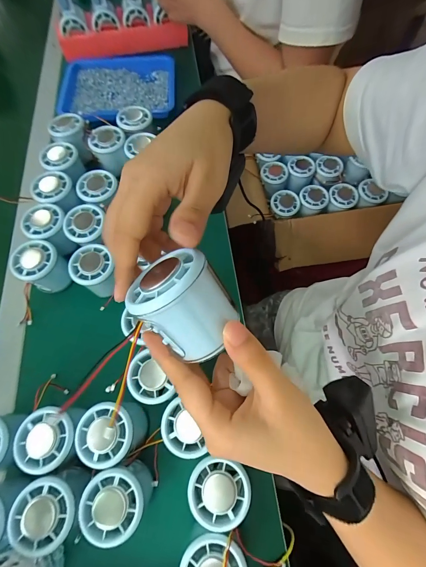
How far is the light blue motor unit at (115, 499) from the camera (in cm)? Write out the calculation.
Edge pixels: (137, 461), (99, 548)
Physical size ≈ 9.5 cm
Size in pixels = √((137 - 99)² + (548 - 461)²) = 95 px
Focal length ≈ 270 px
Depth = focal length · physical size / size in pixels = 270 · 9.5 / 95 = 27.0 cm
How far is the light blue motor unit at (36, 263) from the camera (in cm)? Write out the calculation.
Edge pixels: (9, 266), (67, 266)
Physical size ≈ 7.9 cm
Size in pixels = 67 - 9 = 58 px
Depth = focal length · physical size / size in pixels = 270 · 7.9 / 58 = 36.8 cm
